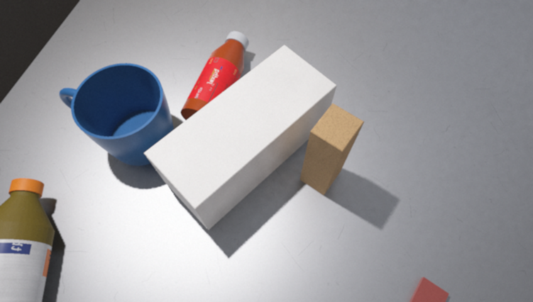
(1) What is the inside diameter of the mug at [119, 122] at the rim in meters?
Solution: about 0.09 meters
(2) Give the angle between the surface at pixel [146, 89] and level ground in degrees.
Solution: about 85°
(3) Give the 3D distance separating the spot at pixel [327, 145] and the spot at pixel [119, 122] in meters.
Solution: about 0.28 meters
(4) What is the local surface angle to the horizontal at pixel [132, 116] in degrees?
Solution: about 0°
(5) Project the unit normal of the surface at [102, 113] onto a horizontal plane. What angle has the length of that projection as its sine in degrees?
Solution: about 84°
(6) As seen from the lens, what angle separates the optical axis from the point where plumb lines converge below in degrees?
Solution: about 26°
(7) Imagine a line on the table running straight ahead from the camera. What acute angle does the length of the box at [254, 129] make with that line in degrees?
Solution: about 46°
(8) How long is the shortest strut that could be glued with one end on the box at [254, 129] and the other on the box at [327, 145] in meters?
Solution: about 0.02 meters
